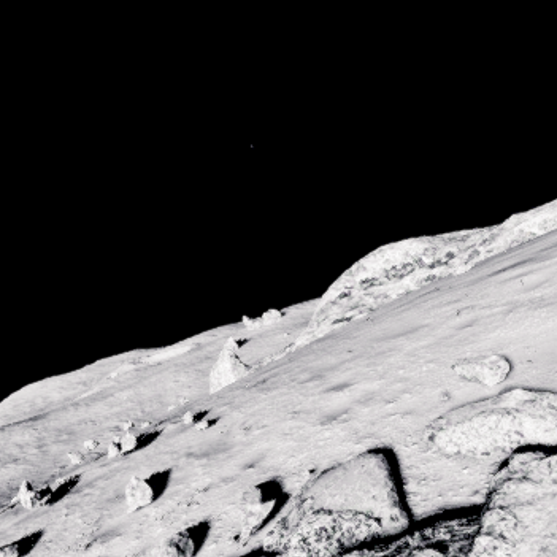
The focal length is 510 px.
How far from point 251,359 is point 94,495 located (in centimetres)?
6190

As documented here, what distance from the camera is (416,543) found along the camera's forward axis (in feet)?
13.1

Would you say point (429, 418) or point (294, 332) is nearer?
point (429, 418)

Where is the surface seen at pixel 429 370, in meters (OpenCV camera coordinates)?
(2.13, 1.35, 7.67)

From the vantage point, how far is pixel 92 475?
10.6 m

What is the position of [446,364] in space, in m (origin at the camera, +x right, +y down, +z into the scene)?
(2.36, 1.25, 7.61)

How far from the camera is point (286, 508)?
5840 mm

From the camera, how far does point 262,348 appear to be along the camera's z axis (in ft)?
246

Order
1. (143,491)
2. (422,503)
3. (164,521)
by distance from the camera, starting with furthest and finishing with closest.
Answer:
(143,491) → (164,521) → (422,503)

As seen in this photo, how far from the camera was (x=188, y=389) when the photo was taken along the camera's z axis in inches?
2661

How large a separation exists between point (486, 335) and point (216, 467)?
453 centimetres

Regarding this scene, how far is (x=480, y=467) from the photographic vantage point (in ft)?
16.7

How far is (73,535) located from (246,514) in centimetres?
377

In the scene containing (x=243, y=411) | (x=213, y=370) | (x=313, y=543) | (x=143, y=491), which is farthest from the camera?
(x=213, y=370)

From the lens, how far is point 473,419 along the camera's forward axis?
5.11m

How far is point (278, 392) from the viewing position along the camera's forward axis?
32.0 feet

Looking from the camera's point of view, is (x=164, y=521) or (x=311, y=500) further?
(x=164, y=521)

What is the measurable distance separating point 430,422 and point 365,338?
204 inches

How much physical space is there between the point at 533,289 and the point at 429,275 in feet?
24.4

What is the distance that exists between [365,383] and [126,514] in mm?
4210

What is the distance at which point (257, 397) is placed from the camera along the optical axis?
10.2 m

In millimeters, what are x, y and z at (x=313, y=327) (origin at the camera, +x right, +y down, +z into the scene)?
(1014, 1599, 16357)

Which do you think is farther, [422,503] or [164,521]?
[164,521]
